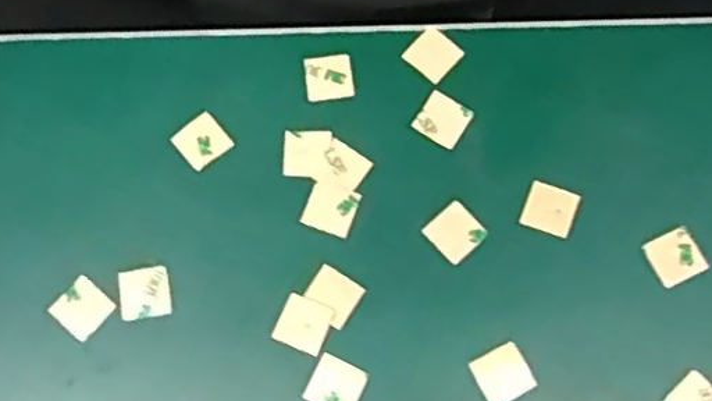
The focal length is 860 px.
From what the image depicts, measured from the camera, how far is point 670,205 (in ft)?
0.906

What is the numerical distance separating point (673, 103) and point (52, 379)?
22.0 centimetres

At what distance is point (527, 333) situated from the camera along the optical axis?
26.8 centimetres

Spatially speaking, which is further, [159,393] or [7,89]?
[7,89]

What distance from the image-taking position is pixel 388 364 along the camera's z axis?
266mm

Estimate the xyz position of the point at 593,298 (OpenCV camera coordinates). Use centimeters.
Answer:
(7.5, 3.1, 26.9)

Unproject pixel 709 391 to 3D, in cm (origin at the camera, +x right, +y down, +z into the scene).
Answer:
(10.7, 5.8, 25.8)

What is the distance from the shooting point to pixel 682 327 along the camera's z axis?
0.870 feet

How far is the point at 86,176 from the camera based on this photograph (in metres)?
0.290

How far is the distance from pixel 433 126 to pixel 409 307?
0.060m

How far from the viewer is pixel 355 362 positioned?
0.875ft

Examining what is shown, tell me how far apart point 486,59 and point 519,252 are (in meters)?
0.067

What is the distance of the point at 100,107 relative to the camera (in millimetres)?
296

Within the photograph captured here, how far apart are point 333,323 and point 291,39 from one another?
98mm

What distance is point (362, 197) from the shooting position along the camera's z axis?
279 mm

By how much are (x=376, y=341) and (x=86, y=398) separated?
91mm

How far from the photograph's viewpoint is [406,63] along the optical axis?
0.956 feet

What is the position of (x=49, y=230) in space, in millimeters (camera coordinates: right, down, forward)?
(-100, 10, 285)

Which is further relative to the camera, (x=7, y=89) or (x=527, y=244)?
(x=7, y=89)

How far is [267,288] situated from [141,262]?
42 millimetres

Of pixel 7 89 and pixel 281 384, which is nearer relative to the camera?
pixel 281 384
